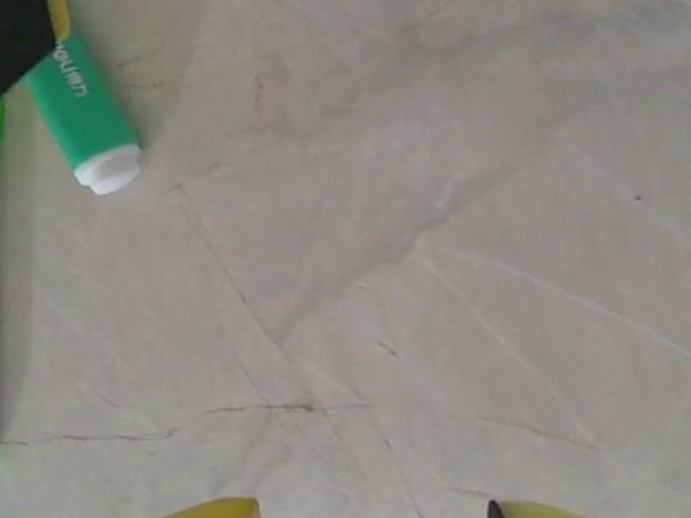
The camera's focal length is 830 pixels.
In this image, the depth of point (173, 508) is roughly 20.1 cm.
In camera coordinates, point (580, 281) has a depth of 16.4 cm.
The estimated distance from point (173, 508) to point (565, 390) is 9.8 cm.
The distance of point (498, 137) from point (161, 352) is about 9.2 cm.
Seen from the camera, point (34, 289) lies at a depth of 20.5 cm.
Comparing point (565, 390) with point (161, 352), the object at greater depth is point (161, 352).
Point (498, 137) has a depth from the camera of 16.6 cm.
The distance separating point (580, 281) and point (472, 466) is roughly 4.6 cm.
